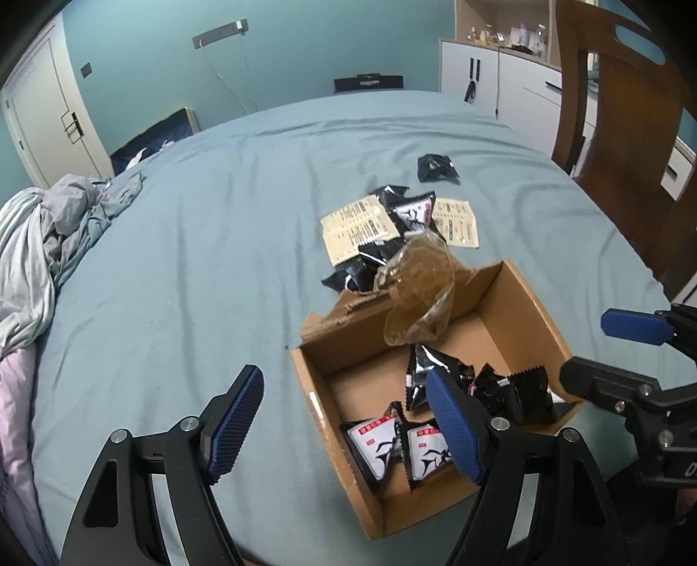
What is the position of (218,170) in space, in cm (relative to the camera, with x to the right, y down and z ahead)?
(-26.6, -26.8, 47.4)

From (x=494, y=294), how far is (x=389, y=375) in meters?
0.12

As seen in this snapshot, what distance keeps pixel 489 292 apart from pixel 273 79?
1.75 m

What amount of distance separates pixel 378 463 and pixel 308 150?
514 mm

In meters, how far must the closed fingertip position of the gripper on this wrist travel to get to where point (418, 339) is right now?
0.09

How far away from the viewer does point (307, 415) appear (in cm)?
21.0

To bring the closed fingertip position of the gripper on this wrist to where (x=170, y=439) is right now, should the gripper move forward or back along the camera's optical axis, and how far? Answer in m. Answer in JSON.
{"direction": "back", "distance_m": 0.069}

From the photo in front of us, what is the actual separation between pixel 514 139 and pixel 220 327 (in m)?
0.71

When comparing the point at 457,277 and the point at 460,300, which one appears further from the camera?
the point at 460,300

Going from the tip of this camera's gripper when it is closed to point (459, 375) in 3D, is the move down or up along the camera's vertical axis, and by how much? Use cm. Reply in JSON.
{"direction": "down", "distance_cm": 2.6}

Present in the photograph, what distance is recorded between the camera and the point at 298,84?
125.2 centimetres

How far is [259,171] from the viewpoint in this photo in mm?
438

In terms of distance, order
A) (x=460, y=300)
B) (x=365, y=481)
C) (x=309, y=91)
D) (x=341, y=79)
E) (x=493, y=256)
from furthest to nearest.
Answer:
(x=309, y=91) → (x=341, y=79) → (x=493, y=256) → (x=460, y=300) → (x=365, y=481)

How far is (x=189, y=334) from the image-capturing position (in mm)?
260

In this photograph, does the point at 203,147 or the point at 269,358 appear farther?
the point at 203,147

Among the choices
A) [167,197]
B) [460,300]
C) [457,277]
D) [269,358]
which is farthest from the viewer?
[167,197]

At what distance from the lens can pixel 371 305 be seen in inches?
6.64

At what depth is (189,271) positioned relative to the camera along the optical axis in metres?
0.31

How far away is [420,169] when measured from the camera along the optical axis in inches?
14.91

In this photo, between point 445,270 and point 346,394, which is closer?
point 445,270

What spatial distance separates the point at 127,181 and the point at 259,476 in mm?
880

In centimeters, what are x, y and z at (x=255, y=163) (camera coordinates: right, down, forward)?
(-17.7, -26.7, 46.3)

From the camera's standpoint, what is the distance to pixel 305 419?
208mm

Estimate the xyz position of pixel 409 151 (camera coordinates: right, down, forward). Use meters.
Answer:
(0.117, -0.270, 0.432)

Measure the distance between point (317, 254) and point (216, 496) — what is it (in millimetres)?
275

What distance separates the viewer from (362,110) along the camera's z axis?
1.910ft

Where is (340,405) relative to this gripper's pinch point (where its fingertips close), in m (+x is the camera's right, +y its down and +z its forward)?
(-0.004, 0.055, 0.083)
